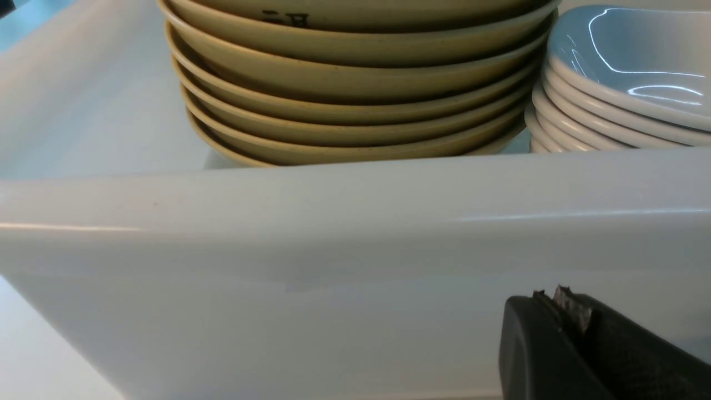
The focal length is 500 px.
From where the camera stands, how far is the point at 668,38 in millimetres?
249

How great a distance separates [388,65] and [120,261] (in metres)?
0.13

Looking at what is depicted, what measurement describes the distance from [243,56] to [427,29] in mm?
79

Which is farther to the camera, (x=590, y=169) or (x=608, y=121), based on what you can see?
(x=608, y=121)

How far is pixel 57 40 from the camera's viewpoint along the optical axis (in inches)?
9.77

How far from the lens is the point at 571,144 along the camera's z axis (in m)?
0.20

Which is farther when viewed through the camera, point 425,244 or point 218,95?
point 218,95

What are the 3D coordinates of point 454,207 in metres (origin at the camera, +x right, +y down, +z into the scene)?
(0.024, 0.000, 0.123)

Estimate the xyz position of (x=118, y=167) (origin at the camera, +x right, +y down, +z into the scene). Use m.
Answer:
(-0.132, -0.021, 0.279)

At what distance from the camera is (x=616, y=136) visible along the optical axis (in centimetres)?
19.0

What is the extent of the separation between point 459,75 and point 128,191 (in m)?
0.14

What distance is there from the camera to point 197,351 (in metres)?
0.18

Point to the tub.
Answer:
(355, 249)

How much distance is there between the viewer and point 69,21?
0.860 ft

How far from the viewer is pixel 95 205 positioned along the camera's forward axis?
13.0 cm

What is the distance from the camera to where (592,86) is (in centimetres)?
19.6

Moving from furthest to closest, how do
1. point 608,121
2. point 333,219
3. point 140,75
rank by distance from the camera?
point 140,75 → point 608,121 → point 333,219
